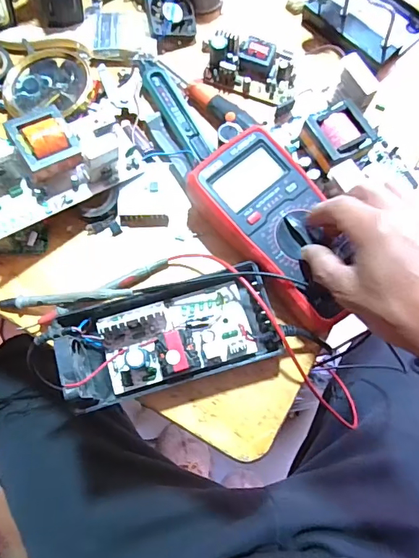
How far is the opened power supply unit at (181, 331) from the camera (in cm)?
37.5
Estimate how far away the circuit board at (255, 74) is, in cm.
46.6
